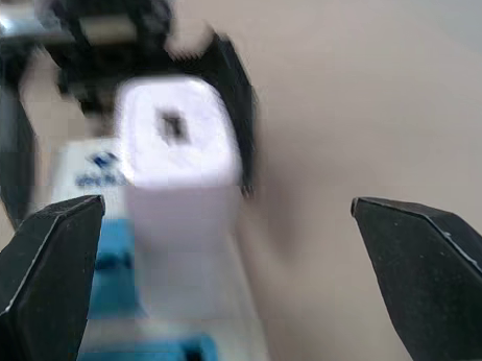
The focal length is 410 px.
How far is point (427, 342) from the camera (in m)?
0.074
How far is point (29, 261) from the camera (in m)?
0.065
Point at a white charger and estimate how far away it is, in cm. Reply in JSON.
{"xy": [178, 159], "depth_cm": 9.3}
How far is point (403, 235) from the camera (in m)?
0.081
